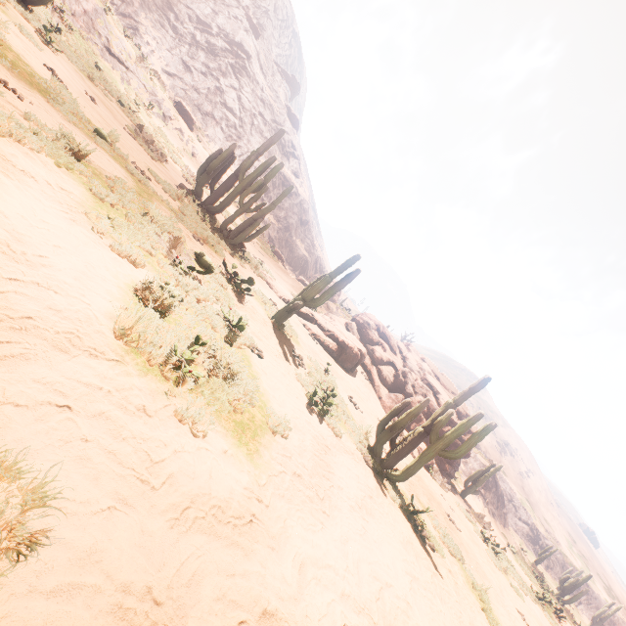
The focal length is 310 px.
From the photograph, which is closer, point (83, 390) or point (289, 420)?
point (83, 390)

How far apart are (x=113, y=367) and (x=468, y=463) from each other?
36600mm

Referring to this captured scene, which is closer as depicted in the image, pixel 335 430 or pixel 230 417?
pixel 230 417

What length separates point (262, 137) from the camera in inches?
1850

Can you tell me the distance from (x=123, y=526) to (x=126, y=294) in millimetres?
2853

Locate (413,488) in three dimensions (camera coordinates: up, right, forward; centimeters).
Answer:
(-576, 329, 1027)

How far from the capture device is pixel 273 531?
3.14 metres

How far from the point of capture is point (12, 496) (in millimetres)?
1535

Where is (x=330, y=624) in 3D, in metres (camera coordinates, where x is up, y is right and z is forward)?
(-2.90, 0.16, 2.91)

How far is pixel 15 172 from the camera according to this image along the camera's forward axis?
12.7ft

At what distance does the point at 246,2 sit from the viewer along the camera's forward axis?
193 ft

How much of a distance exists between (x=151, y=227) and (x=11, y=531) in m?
5.69

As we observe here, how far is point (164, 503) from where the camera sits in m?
2.36

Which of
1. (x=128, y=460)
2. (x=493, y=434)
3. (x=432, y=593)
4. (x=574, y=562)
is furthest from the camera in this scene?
(x=493, y=434)

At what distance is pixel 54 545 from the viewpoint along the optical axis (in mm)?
1658

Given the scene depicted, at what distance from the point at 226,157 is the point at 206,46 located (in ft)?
131

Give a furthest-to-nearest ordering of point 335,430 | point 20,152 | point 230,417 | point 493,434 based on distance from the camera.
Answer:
point 493,434 → point 335,430 → point 20,152 → point 230,417

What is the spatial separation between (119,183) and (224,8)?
59978 mm

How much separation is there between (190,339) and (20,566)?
123 inches

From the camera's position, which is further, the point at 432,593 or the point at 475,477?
the point at 475,477

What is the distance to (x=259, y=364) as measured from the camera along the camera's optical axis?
6.45 m

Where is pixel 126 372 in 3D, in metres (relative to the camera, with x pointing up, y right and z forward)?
(-0.57, -1.80, 3.02)

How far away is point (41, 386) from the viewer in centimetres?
222
